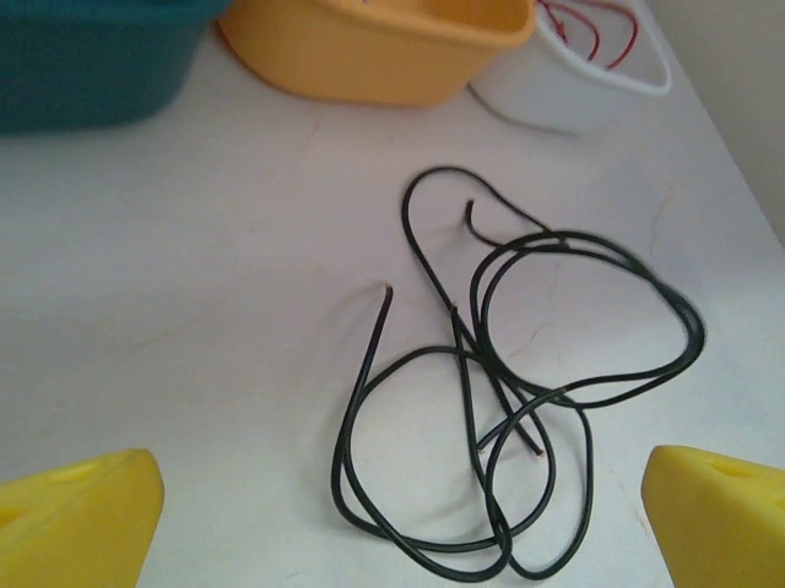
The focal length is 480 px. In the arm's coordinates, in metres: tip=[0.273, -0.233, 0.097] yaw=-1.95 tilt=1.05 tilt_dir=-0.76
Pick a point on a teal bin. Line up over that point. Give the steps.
Teal bin: at (86, 64)
Spot straight below the gripper: (262, 504)
Offset right in the image ≈ -0.080 m
Offset up in the image ≈ 0.108 m
Image right, in the arm's axes = (cos(yaw), sin(yaw)) = (cos(-1.95), sin(-1.95)) = (-0.370, -0.929)
Image up, in the arm's axes = (-sin(yaw), cos(yaw)) = (0.929, -0.370)
Move = offset right * image right + offset up * image up = -0.080 * (-0.370, -0.929) + 0.108 * (0.929, -0.370) = (0.130, 0.034) m
Goal = tip + move = (0.273, -0.233) + (0.130, 0.034) = (0.403, -0.199) m
Distance to move = sqrt(0.130^2 + 0.034^2) = 0.134 m
Lined up before the move (within 0.02 m)? 0.134 >= 0.02, so no
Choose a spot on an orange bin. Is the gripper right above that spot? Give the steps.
Orange bin: at (380, 52)
Spot straight below the gripper: (262, 504)
Offset right in the image ≈ 0.012 m
Offset up in the image ≈ 0.174 m
Image right, in the arm's axes = (cos(yaw), sin(yaw)) = (cos(-1.95), sin(-1.95)) = (-0.370, -0.929)
Image up, in the arm's axes = (-sin(yaw), cos(yaw)) = (0.929, -0.370)
Move = offset right * image right + offset up * image up = 0.012 * (-0.370, -0.929) + 0.174 * (0.929, -0.370) = (0.157, -0.076) m
Goal = tip + move = (0.273, -0.233) + (0.157, -0.076) = (0.430, -0.309) m
Distance to move = sqrt(0.157^2 + (-0.076)^2) = 0.174 m
Lined up (within 0.02 m)? 0.174 >= 0.02, so no
